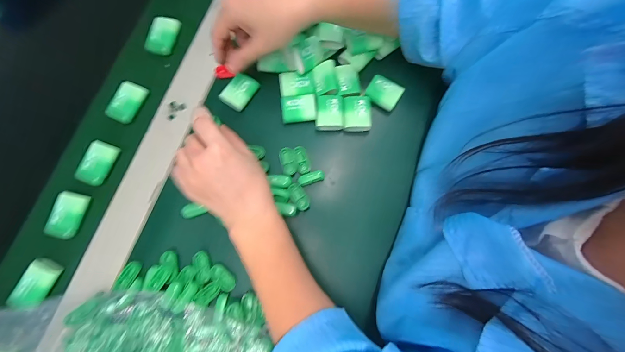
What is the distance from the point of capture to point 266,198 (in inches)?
10.57

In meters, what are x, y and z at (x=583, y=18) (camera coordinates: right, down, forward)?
(0.183, -0.106, 0.179)

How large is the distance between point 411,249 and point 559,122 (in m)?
0.16

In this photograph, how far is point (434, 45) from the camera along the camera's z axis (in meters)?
0.30

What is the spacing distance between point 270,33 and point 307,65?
0.222ft

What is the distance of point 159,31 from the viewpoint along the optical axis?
1.224 feet

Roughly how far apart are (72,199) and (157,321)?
0.19 metres

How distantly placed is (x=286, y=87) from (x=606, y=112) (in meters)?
0.29

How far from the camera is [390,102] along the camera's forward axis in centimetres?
34.0

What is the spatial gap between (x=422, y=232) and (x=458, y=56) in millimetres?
187

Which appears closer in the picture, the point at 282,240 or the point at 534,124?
the point at 534,124

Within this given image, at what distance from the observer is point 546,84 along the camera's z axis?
0.663 ft

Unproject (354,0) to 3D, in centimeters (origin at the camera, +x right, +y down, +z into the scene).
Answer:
(4.3, -17.9, 27.0)

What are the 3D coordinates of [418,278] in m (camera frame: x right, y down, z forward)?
(0.096, 0.093, 0.241)

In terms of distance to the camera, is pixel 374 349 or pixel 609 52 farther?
pixel 374 349

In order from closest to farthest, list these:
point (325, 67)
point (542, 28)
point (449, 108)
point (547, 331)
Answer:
point (547, 331)
point (542, 28)
point (449, 108)
point (325, 67)

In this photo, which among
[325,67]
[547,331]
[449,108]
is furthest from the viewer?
[325,67]

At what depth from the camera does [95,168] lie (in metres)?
0.33

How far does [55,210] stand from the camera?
1.051 ft

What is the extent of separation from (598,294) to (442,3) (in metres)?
0.27

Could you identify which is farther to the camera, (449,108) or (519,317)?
(449,108)

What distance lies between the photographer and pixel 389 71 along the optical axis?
36.3cm

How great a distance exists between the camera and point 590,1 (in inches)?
6.93
